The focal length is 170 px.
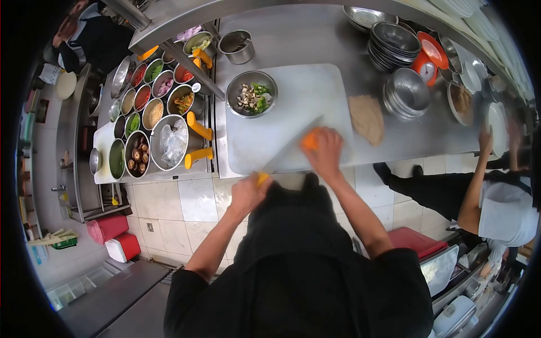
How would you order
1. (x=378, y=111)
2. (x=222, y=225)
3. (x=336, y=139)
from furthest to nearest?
(x=378, y=111)
(x=336, y=139)
(x=222, y=225)

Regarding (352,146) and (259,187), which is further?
(352,146)

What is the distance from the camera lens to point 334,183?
1.474 feet

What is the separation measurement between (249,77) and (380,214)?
4.772 ft

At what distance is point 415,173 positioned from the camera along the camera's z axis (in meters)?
1.24

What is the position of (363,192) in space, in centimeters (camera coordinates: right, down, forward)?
(69.5, 20.7, 132.4)

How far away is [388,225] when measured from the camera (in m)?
1.30

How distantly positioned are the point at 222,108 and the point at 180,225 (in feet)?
4.82

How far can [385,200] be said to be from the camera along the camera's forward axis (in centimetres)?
125.5

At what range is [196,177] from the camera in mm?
1422

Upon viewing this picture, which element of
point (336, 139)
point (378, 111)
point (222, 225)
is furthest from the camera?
point (378, 111)

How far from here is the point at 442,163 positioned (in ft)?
4.00

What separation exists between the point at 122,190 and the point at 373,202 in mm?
2693

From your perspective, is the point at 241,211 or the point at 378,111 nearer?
the point at 241,211

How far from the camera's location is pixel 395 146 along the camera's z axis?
52.1cm

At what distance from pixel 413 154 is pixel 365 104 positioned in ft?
0.91

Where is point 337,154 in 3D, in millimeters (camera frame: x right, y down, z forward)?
(158, -36, 459)

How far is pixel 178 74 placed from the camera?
1.602 ft

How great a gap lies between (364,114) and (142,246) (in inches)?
101.18

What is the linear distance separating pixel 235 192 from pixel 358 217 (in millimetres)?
320

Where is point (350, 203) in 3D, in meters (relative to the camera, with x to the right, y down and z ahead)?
(0.177, 0.089, 0.407)

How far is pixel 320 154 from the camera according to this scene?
0.47m
